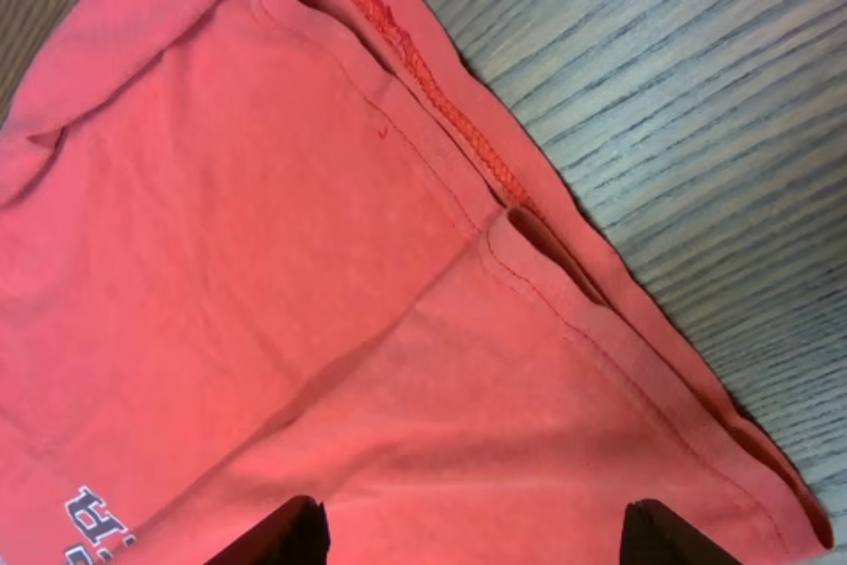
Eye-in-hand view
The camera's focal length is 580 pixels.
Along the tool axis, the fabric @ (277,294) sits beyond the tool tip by 0.159 meters.
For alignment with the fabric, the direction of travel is left.
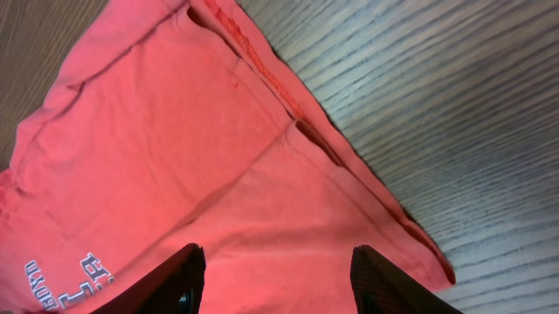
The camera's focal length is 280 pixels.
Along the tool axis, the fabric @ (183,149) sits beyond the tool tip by 0.160 meters.
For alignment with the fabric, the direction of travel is left.
